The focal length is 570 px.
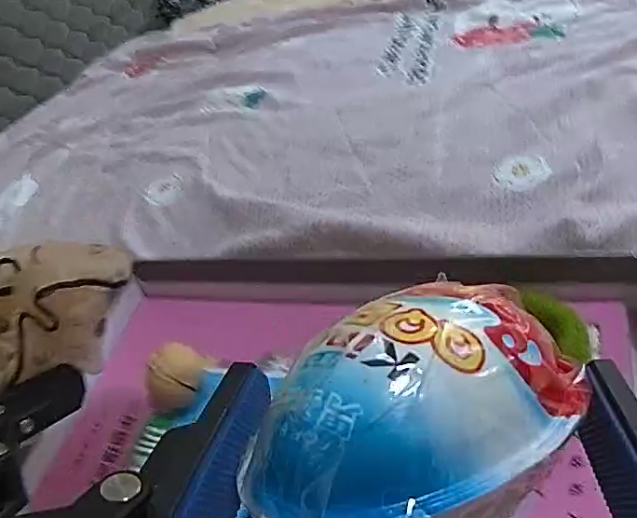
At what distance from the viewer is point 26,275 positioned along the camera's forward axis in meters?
0.19

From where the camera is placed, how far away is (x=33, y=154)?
0.59 m

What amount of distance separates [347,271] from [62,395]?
160mm

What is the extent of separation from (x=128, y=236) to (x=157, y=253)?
0.142 feet

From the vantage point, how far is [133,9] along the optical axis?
1.01m

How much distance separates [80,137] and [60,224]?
168mm

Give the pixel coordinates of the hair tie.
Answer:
[564,321]

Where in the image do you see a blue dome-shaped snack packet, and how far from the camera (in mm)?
(412,438), 84 mm

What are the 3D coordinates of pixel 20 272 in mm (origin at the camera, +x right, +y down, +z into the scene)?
(-109, 6, 188)

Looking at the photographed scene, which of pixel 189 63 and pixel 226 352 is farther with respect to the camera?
pixel 189 63

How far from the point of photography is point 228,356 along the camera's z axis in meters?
0.31

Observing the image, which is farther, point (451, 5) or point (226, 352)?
point (451, 5)

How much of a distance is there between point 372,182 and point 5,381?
0.26 metres

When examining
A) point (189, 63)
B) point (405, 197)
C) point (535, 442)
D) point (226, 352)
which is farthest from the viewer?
point (189, 63)

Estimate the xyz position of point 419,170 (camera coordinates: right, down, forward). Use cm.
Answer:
(6.7, -5.9, 37.3)

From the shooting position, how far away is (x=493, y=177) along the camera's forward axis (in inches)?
13.59

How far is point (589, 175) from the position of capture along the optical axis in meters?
0.32

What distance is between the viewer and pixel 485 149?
37.0 centimetres

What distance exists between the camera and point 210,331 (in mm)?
325

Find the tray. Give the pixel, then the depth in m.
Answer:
(393, 272), 0.291 m
